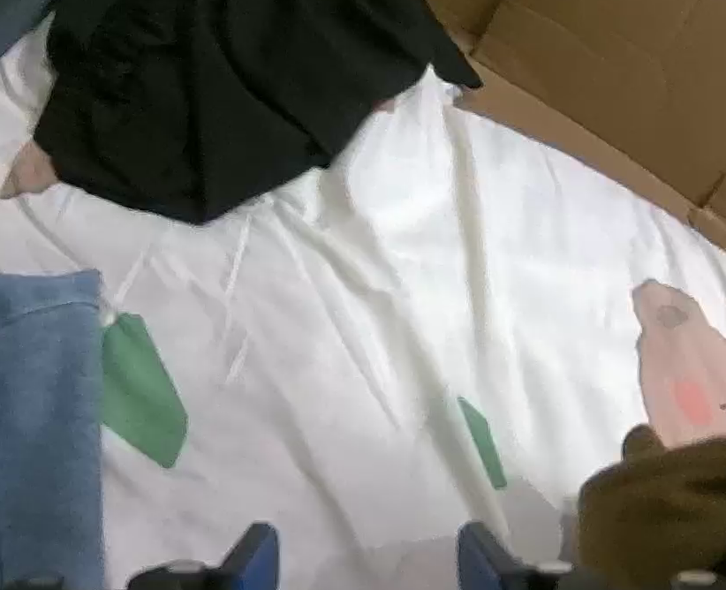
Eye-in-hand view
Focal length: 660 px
Please estimate how far the bedsheet at (374, 308) lies from the point at (540, 71).
42.9 cm
Determine the distance from the point at (587, 42) to the point at (425, 471).
50.4 cm
Estimate how far the point at (368, 201) lies from the point at (327, 245) in the physical scene.
4.9 cm
Which one's further back, the point at (587, 42) or the point at (327, 245)?
the point at (587, 42)
